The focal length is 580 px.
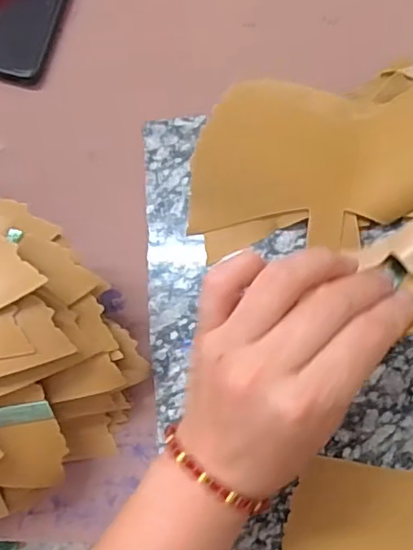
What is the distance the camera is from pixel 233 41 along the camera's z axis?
43.4 cm

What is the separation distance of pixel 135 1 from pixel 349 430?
33.1 centimetres

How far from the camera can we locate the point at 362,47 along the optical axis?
40.7 centimetres

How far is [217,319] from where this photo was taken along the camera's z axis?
24.5cm

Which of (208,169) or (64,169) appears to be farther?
(64,169)

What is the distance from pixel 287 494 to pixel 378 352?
139 mm

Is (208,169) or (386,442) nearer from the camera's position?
(386,442)

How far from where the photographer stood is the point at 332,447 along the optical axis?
0.327 meters

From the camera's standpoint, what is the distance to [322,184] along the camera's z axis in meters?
0.358

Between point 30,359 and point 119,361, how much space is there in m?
0.054

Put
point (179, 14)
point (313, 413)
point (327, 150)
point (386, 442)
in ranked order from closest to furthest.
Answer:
point (313, 413)
point (386, 442)
point (327, 150)
point (179, 14)

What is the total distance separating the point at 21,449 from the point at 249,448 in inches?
5.76

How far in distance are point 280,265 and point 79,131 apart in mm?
247

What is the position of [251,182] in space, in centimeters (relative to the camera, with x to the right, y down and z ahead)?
(2.9, -5.4, 36.4)

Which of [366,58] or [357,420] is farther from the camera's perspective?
[366,58]

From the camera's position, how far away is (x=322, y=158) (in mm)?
358

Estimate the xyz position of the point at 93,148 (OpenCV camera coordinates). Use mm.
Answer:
(-76, -83, 429)

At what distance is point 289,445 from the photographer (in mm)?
225

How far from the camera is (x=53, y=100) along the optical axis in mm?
434

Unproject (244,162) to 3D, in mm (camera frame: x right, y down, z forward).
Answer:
(25, -65, 363)

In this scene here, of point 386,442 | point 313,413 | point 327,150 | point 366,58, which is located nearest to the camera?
point 313,413

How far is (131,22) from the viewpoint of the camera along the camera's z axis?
442mm

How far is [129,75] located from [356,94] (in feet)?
0.523
